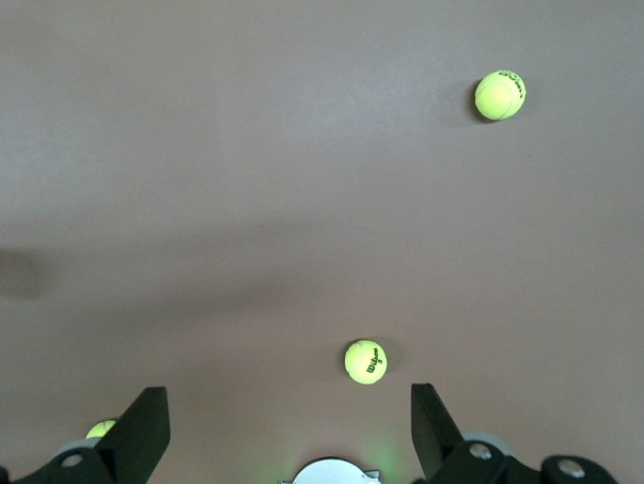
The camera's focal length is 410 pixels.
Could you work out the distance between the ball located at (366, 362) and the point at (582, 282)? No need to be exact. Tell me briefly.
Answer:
About 0.39 meters.
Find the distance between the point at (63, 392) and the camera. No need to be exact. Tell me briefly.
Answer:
The camera is 0.71 meters from the point at (63, 392).
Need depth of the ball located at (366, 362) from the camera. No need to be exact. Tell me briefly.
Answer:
Roughly 0.65 meters.
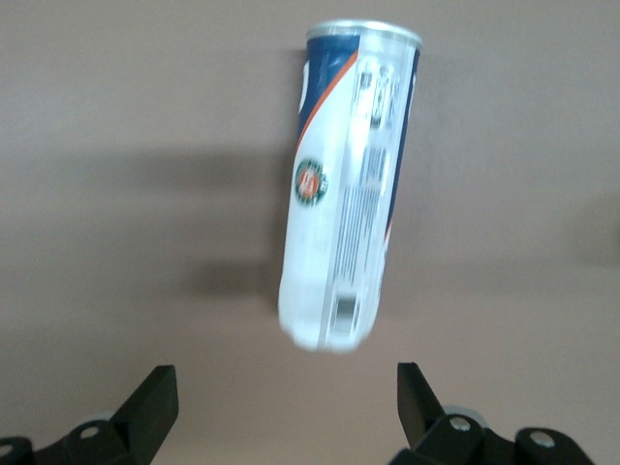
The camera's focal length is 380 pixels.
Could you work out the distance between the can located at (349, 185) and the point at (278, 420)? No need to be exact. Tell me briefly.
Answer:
About 0.25 meters.
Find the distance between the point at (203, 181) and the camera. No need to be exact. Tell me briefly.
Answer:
The camera is 0.30 meters from the point at (203, 181).
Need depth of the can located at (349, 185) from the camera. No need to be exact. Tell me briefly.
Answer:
Roughly 0.23 meters.
